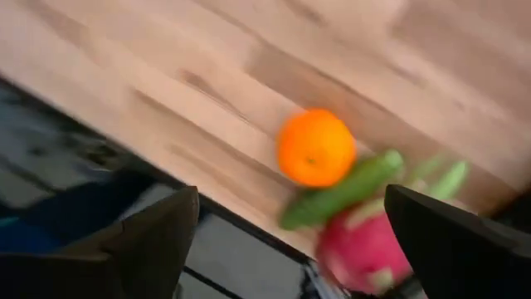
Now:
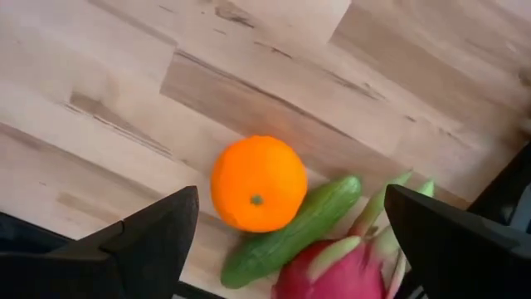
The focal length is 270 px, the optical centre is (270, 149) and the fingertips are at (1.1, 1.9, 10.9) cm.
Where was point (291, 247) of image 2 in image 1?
[337, 203]
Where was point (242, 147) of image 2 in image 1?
[303, 118]
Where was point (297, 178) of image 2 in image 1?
[345, 147]
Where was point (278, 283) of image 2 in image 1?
[323, 231]
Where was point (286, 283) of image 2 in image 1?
[330, 232]
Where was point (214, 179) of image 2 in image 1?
[280, 142]
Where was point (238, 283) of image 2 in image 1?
[290, 227]
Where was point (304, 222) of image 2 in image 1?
[349, 185]
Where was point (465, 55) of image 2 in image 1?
[522, 45]
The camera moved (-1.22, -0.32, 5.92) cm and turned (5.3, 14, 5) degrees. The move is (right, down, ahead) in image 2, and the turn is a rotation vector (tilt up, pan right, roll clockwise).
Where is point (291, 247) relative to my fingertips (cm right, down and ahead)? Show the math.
Match in image 1: (337, 203)
Lens distortion: small
Corrected for the turn = (337, 203) rotated by (-5.3, -14, -5) degrees = (276, 224)
Disparity in y = 224 - 247 = -23 px
Pixels from centre = 224 - 149 = 75 px
Depth = (focal length * move down - pixels from centre * move ahead) / disparity = (270 * (-0.32) - 75 * 5.92) / (-23) = (-86.4 - 444) / (-23) = -530.4 / (-23) = 23.1 cm
Right of the camera = (x - centre x) * depth / focal length = (291 - 270) * 23.1 / 270 = 1.8 cm
Down from the camera = (y - centre y) * depth / focal length = (247 - 149) * 23.1 / 270 = 8.4 cm
Offset = (right, down, depth) - fingertips = (1.8, 8.4, 23.1) - (1.1, 1.9, 10.9) = (0.7, 6.5, 12.2) cm
Would closing now pinch that exact spot? no
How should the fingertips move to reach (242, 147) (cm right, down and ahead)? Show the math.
Match in image 1: (303, 118)
Lens distortion: small
Corrected for the turn = (303, 118) rotated by (-5.3, -14, -5) degrees = (235, 143)
Disparity in x = 235 - 242 = -7 px, too small to triangulate
Depth by eye ≈ 20.0 cm
Right of the camera = (x - centre x) * depth / focal length = (242 - 270) * 20.0 / 270 = -2.1 cm
Down from the camera = (y - centre y) * depth / focal length = (147 - 149) * 20.0 / 270 = -0.1 cm
Offset = (right, down, depth) - fingertips = (-2.1, -0.1, 20.0) - (1.1, 1.9, 10.9) = (-3.2, -2.0, 9.1) cm
Would closing now pinch that exact spot? no
